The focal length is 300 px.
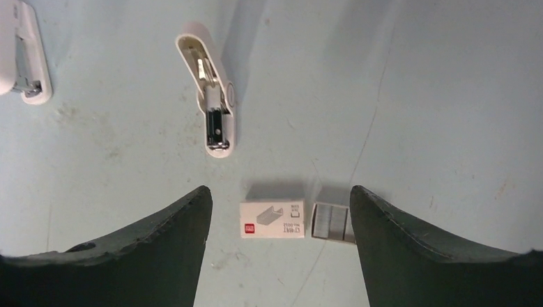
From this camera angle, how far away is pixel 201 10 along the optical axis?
283mm

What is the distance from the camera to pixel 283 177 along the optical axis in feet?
0.87

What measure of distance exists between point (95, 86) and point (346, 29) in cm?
24.7

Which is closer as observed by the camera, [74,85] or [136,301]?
[136,301]

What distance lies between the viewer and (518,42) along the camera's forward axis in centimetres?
23.2

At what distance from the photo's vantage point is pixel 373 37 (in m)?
0.25

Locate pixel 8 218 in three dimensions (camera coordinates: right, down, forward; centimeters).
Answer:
(-27.3, 6.7, 31.6)

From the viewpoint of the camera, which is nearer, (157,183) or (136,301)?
(136,301)

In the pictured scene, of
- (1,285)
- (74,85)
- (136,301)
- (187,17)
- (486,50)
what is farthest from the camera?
(74,85)

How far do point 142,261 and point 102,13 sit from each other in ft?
1.02

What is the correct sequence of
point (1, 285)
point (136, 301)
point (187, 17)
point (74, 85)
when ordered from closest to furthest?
point (1, 285), point (136, 301), point (187, 17), point (74, 85)

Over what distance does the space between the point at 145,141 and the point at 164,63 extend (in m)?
0.08

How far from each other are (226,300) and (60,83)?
0.27 m

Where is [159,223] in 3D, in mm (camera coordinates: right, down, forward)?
(-36, 23, 97)

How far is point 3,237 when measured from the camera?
31.6cm

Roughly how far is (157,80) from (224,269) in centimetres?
18.8

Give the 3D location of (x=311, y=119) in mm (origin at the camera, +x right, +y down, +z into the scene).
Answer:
(35, -30, 261)

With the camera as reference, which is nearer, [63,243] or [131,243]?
[131,243]

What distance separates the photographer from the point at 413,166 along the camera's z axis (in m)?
0.24

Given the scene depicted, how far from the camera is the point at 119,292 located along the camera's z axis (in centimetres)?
6.7

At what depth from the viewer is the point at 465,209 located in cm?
23.6

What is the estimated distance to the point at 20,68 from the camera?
11.28 inches

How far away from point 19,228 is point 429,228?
38.4cm
